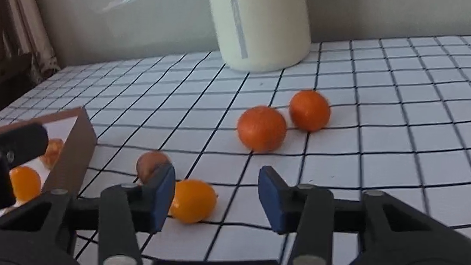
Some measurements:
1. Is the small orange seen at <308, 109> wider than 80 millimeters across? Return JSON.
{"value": false}
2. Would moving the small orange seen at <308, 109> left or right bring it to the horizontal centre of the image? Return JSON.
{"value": "left"}
